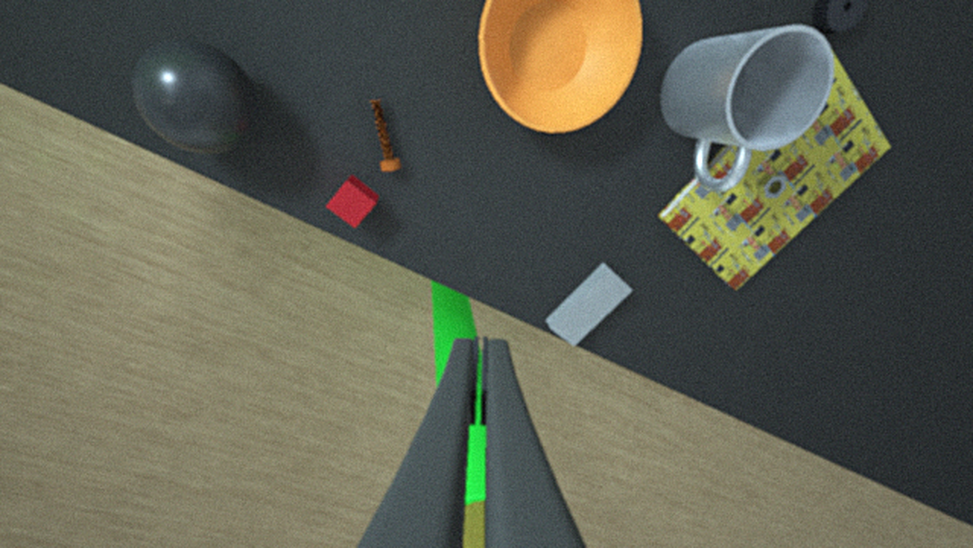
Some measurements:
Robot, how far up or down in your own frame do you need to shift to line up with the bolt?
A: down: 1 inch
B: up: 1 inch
B
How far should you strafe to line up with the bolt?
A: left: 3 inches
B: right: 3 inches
A
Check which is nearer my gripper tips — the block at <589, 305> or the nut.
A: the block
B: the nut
A
